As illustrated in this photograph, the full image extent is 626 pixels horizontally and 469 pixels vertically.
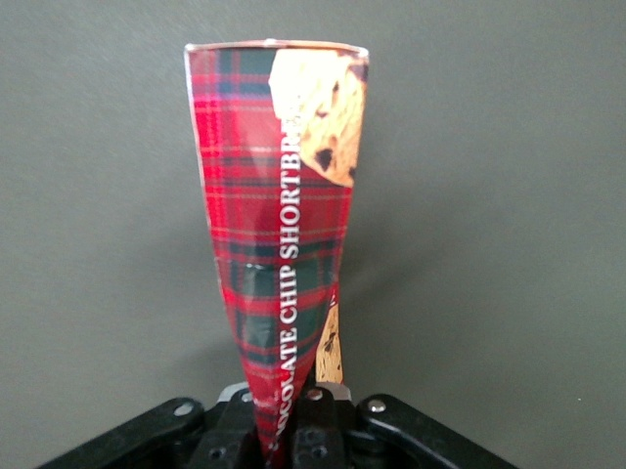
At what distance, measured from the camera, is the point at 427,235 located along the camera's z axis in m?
0.20

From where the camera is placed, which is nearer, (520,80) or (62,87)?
(62,87)

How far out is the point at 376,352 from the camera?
0.21 meters

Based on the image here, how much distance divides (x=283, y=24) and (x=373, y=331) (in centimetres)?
15.9

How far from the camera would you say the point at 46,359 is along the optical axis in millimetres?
190

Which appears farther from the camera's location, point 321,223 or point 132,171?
point 132,171

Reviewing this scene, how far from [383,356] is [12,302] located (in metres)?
0.19

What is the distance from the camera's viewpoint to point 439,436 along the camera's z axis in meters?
0.10

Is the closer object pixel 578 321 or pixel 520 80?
pixel 520 80

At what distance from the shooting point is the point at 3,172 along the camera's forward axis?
0.17 metres

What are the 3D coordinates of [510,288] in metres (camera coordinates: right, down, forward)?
(0.110, 0.028, 0.213)

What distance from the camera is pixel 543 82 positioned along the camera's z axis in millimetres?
186

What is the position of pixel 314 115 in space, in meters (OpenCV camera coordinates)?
(0.000, -0.026, 0.080)

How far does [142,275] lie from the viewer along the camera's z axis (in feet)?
0.61

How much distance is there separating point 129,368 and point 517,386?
22.5 cm

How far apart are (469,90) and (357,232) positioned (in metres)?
0.09

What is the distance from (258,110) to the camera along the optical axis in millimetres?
78

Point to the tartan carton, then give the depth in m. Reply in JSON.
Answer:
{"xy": [279, 226], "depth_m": 0.084}
